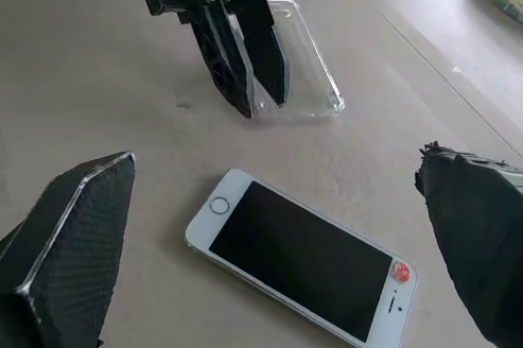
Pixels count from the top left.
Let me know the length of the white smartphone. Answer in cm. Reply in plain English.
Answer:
around 11.8 cm
